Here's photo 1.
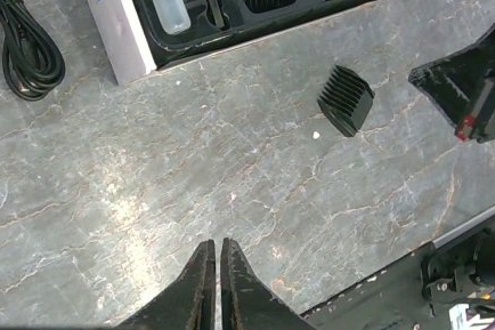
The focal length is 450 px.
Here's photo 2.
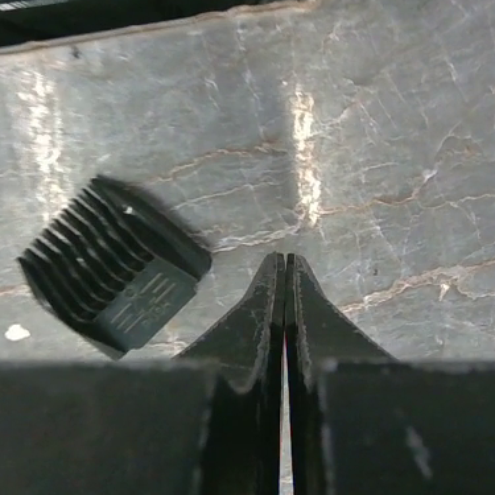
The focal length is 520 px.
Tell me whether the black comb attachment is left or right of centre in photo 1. right
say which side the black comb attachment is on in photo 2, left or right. left
